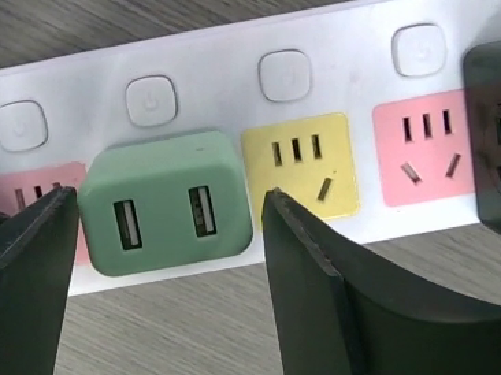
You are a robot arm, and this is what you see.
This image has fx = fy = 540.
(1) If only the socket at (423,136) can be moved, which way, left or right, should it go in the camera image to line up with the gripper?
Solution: left
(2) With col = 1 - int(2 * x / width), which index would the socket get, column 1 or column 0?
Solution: column 0
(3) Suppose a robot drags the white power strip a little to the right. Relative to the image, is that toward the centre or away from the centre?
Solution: away from the centre
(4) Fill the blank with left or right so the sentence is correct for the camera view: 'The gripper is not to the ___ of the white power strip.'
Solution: right
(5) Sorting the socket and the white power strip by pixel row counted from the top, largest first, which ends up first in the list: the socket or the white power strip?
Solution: the socket
